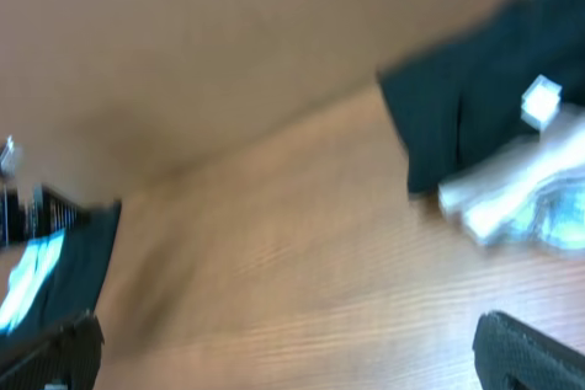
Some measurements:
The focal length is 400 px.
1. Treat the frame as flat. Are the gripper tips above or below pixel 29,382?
above
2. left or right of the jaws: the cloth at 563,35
right
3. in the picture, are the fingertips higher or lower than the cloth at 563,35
lower
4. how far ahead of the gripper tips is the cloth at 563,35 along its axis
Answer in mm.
347 mm
